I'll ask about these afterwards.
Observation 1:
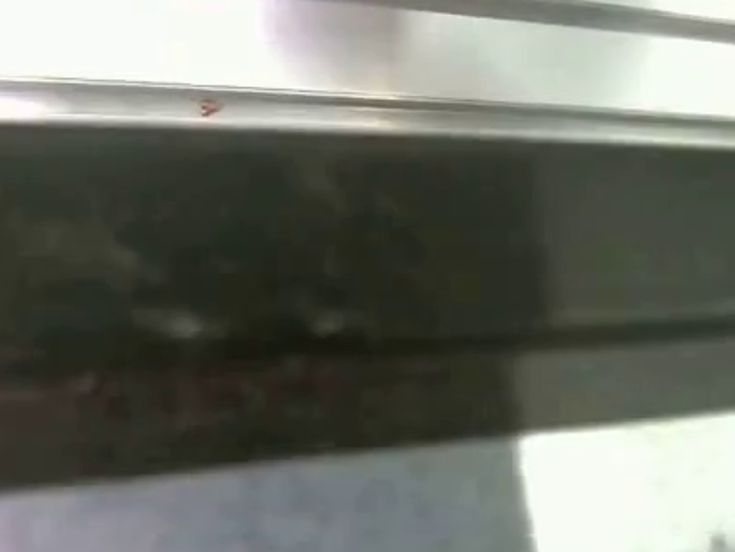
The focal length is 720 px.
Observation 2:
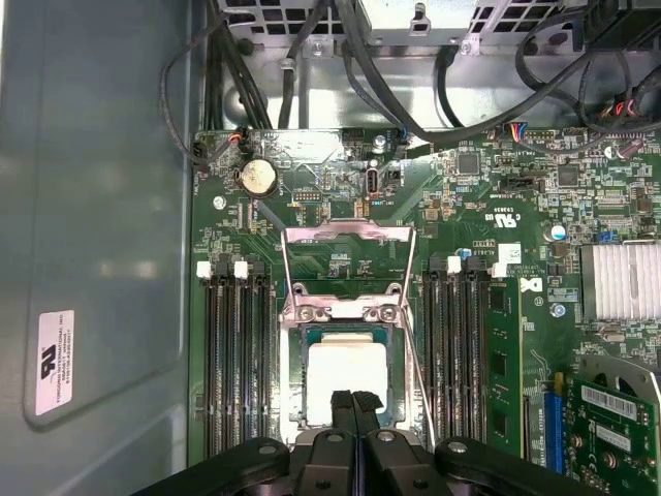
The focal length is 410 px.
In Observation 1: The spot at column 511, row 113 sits 24.4 cm from the camera.
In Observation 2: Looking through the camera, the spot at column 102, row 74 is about 15.3 cm away.
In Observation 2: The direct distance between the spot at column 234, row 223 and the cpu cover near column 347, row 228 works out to 6.6 cm.
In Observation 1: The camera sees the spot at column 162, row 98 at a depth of 20.5 cm.
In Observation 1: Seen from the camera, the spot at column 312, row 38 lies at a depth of 22.4 cm.
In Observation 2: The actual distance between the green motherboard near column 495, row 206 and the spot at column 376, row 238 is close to 7.2 cm.
